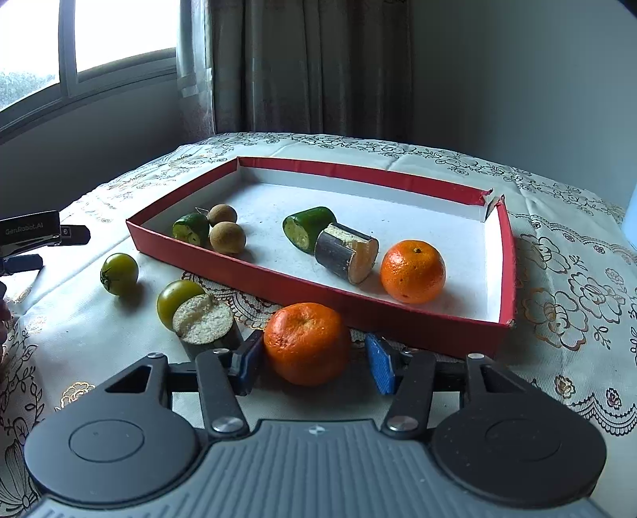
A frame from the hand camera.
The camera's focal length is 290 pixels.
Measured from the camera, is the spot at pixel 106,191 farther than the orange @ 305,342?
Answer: yes
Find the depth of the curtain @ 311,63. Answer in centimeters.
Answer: Maybe 74.3 centimeters.
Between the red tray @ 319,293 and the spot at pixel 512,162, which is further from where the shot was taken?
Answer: I'd go with the spot at pixel 512,162.
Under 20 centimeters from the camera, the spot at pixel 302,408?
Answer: yes
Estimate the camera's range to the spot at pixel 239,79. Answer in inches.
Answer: I'd estimate 25.8 inches.
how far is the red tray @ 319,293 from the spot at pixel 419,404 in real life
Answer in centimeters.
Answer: I'd say 10.0 centimeters.
